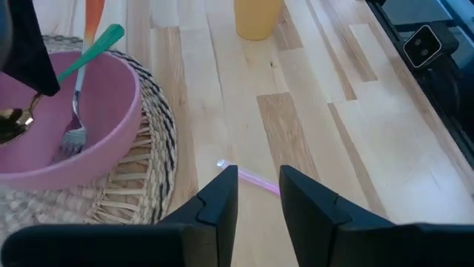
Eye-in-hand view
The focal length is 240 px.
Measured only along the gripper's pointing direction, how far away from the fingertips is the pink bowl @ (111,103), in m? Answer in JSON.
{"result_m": 0.152}
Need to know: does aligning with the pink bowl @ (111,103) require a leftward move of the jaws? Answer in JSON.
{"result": true}
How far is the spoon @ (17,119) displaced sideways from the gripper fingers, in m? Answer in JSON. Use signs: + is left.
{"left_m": 0.189}
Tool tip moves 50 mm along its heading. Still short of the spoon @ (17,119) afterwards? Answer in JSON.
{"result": true}
